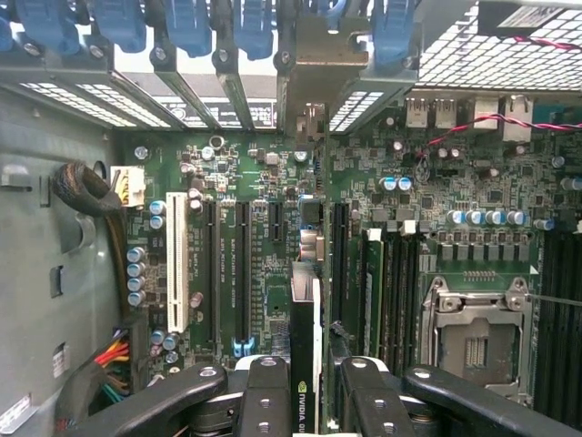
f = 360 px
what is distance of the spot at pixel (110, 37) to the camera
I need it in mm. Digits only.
106
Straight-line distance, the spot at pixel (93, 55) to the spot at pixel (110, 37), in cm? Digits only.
1.4
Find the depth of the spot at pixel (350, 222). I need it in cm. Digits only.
23.2
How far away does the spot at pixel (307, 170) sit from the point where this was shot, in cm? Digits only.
22.9
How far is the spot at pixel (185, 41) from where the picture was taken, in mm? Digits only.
106
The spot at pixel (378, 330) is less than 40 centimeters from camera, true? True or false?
true
